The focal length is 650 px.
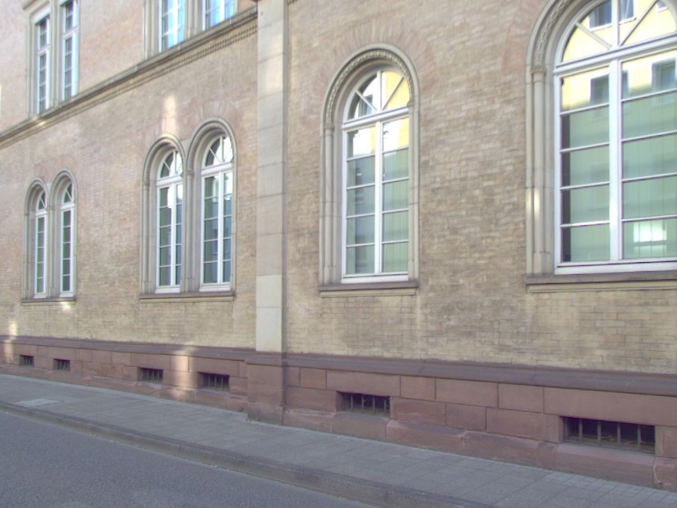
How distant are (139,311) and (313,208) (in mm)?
4951

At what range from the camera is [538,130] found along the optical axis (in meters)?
6.56

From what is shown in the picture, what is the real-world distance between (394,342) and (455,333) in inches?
32.7

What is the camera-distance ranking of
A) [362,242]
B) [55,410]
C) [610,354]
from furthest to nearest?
1. [55,410]
2. [362,242]
3. [610,354]

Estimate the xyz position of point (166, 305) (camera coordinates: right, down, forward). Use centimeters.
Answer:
(-302, 88, 1131)

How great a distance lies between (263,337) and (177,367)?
2.61 metres

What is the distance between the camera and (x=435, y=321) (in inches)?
285

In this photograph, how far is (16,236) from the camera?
51.9 feet

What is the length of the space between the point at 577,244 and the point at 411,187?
233 centimetres

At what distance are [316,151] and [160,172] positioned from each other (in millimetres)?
4612

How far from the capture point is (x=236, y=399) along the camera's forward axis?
9761 mm

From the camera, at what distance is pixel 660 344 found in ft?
18.6

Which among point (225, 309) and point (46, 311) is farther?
point (46, 311)

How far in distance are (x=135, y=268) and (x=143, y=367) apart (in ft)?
6.00

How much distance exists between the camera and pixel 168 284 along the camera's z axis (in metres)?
12.2

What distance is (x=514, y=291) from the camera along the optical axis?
21.7ft

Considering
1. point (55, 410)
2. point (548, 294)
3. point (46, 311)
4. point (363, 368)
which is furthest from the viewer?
point (46, 311)

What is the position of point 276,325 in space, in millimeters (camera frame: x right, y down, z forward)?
(-831, 939, 8775)

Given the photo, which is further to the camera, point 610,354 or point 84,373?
point 84,373

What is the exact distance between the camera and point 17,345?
1531 cm

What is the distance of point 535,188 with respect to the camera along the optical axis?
655 cm

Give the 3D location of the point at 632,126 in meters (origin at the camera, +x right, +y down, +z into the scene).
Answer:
(2.89, -1.21, 6.61)

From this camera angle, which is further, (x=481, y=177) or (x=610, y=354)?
(x=481, y=177)
